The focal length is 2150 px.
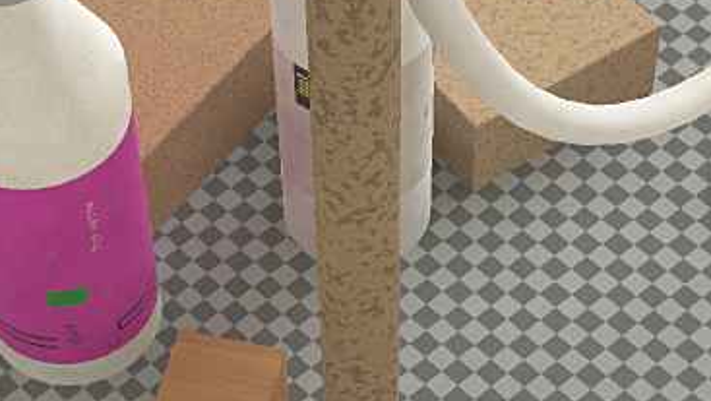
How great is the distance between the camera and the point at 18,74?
0.708m

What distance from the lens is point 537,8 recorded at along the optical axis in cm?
89.5

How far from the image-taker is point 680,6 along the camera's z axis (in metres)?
0.951

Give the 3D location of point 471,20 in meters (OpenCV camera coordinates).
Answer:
(0.031, -0.048, 0.576)

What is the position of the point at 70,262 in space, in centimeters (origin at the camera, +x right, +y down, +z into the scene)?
(-10.3, 2.2, 77.2)

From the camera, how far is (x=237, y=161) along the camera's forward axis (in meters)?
0.902

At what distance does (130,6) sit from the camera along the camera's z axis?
0.889m

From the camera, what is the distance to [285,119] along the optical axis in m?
0.817

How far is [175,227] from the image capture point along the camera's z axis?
2.891 feet

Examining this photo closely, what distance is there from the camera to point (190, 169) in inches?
34.61
